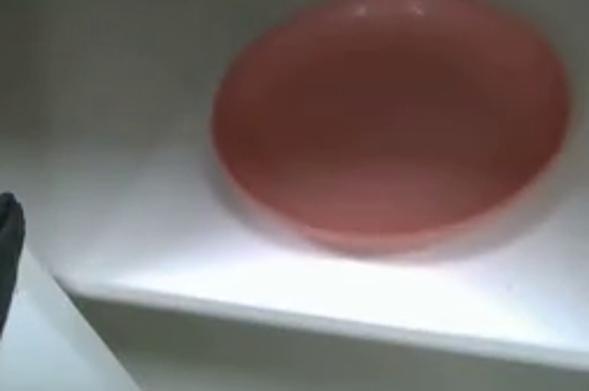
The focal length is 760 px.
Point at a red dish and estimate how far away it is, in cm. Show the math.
Pixel: (389, 119)
Edges: (241, 191), (543, 40)
Size in pixels = sqrt((543 - 241)**2 + (191 - 40)**2) = 338 px
Real size ~ 15.5 cm
Depth = focal length * real size / size in pixels = 760 * 15.5 / 338 = 34.9 cm
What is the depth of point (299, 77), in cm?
37.5
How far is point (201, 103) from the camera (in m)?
0.398
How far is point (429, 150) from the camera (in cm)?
34.1
